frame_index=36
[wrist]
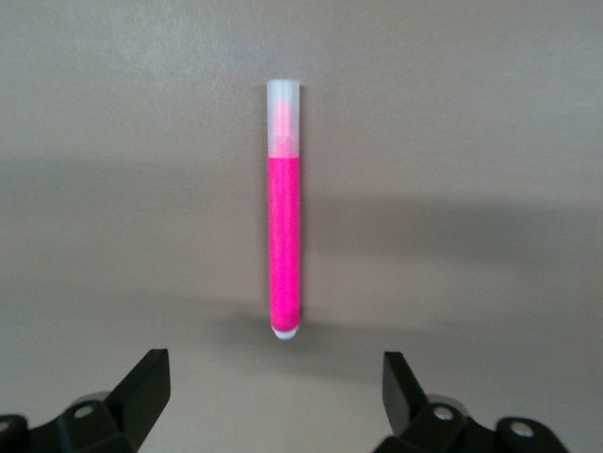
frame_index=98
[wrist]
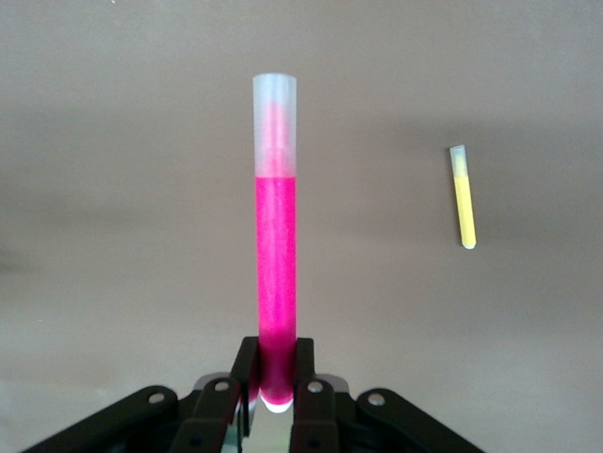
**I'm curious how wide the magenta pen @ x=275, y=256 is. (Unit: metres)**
0.015

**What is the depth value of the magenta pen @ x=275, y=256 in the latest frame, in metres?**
0.132

